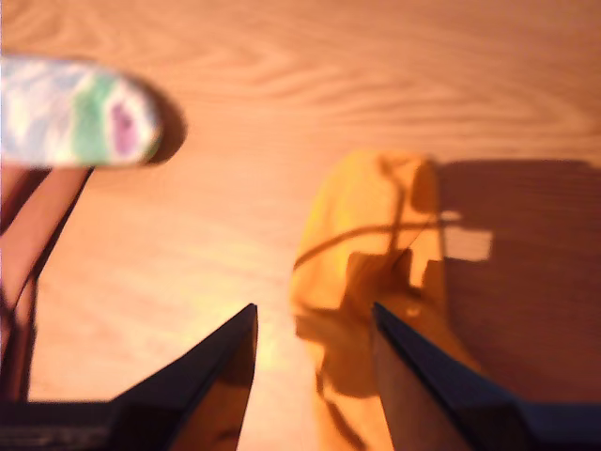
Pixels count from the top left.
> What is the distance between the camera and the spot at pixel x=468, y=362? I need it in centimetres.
20.4 centimetres.
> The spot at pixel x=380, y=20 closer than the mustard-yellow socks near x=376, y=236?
No.
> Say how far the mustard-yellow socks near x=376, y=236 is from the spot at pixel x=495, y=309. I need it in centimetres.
8.1 centimetres.
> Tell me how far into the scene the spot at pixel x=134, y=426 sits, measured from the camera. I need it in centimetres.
5.8 centimetres.
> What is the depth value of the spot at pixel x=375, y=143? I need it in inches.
9.8 inches.
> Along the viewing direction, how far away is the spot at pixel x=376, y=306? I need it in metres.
0.129 metres.
